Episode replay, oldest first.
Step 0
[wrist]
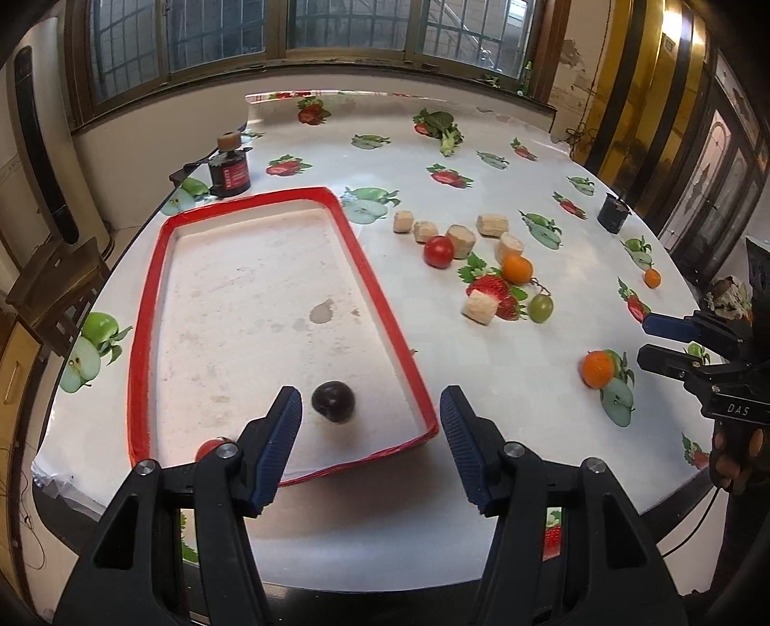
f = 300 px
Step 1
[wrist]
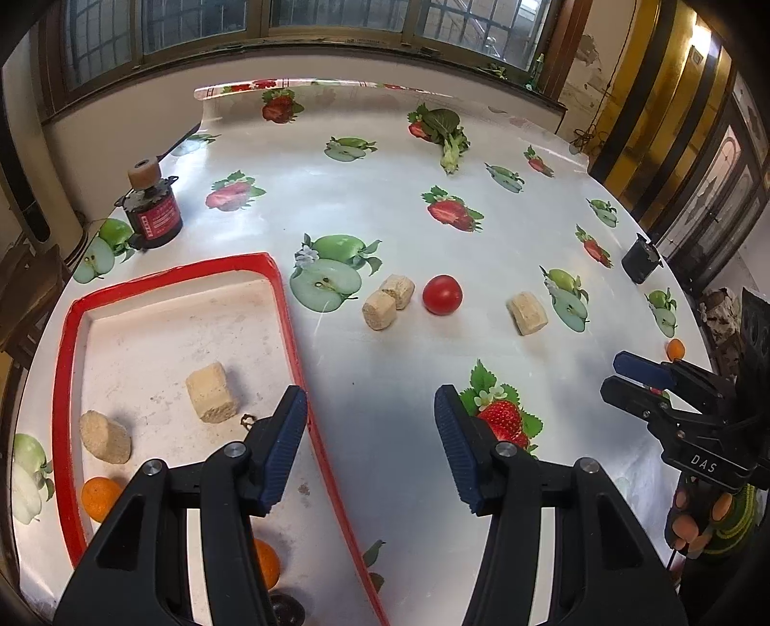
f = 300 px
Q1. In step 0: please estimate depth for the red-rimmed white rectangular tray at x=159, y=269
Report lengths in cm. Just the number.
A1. 24.7

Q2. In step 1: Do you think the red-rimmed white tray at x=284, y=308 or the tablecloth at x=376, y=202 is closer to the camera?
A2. red-rimmed white tray

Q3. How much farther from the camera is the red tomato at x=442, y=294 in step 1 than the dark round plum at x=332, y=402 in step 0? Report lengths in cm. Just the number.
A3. 4.9

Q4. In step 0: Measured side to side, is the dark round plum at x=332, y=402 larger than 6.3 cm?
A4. nope

